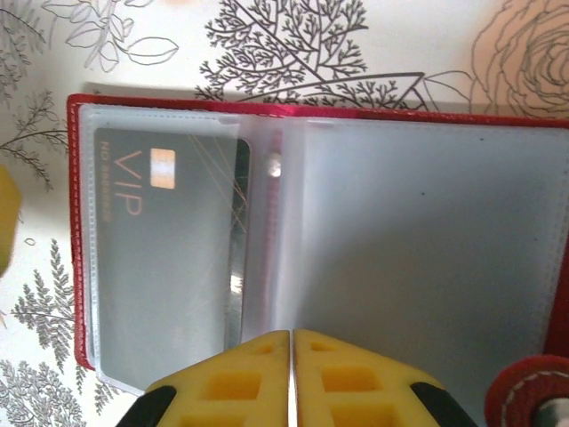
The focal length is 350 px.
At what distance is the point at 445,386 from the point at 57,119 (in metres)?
0.157

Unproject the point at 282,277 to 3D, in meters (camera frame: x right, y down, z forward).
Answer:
(-0.001, 0.019, 0.100)

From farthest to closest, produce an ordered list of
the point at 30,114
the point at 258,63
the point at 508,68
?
the point at 30,114 > the point at 258,63 > the point at 508,68

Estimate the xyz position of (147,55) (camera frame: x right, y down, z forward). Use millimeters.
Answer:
(-45, -50, 110)

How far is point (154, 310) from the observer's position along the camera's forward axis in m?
0.118

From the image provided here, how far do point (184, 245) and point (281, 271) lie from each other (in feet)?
0.106

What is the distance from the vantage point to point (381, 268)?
88 millimetres

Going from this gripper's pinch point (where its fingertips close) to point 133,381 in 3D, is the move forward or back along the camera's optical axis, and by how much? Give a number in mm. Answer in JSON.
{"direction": "forward", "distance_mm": 35}

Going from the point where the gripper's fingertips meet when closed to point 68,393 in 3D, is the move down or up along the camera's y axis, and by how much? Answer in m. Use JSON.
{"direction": "down", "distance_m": 0.046}

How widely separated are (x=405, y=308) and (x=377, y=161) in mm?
38

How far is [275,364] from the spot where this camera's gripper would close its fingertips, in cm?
2.3

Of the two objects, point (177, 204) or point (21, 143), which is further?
point (21, 143)

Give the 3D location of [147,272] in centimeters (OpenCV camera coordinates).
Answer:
(-4.7, 2.0, 11.6)

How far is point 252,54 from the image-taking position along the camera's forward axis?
0.313 feet

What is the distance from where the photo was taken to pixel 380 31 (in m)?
0.082

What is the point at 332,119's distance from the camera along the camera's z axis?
0.088m

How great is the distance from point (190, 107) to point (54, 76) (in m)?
0.067

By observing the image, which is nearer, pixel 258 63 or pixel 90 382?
pixel 258 63

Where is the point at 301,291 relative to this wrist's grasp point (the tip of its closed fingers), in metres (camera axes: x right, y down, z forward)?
(0.003, -0.014, 0.005)

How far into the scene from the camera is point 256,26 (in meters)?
0.094

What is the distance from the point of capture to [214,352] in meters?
0.110

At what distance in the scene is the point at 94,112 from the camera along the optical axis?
0.115m

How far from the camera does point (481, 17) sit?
2.89 inches

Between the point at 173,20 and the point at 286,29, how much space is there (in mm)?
38

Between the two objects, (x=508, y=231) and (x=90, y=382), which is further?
(x=90, y=382)

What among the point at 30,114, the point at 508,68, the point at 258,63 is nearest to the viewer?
the point at 508,68

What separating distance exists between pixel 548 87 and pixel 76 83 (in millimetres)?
142
